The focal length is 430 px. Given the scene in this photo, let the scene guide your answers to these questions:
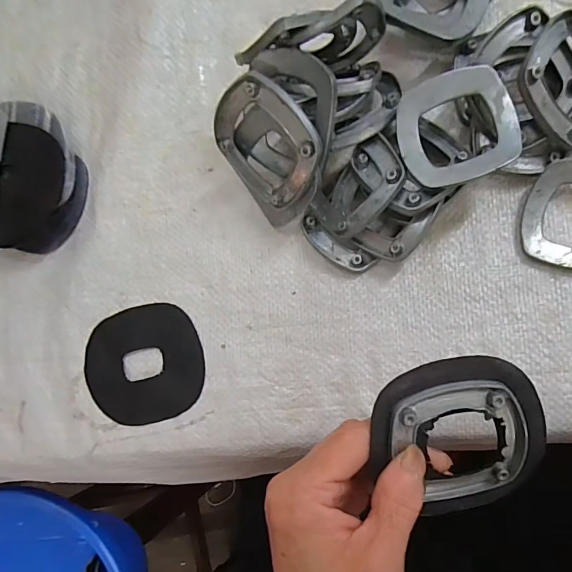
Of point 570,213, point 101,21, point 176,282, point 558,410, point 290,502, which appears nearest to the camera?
point 290,502

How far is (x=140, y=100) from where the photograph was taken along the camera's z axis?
32.8 cm

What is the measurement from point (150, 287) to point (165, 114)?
114mm

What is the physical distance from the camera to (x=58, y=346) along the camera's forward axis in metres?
0.313

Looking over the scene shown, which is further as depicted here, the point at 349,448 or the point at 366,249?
the point at 366,249

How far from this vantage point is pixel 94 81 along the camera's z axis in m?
0.351

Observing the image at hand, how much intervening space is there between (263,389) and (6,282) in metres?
0.203

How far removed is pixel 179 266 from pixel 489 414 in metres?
0.216

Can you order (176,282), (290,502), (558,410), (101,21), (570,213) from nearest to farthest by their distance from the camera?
(290,502)
(558,410)
(570,213)
(176,282)
(101,21)

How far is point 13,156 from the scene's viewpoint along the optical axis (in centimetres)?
33.2

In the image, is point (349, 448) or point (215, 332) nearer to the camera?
point (349, 448)

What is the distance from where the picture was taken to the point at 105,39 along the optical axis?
13.82 inches

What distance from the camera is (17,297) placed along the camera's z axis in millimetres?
330

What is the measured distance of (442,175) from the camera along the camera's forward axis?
240 millimetres

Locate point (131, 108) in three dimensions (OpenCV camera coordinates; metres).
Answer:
(-0.099, -0.110, 0.330)

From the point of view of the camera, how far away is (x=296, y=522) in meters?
0.159

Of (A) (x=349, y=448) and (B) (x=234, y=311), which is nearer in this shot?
(A) (x=349, y=448)

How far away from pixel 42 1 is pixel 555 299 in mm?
407

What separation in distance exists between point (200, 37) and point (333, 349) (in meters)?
0.224

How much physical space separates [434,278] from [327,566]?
17.4 cm

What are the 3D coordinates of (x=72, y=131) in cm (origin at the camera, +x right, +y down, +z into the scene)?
(-14.4, -9.9, 34.5)

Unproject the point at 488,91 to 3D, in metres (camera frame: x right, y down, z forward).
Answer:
(0.109, -0.098, 0.244)

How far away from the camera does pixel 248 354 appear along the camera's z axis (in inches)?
10.99
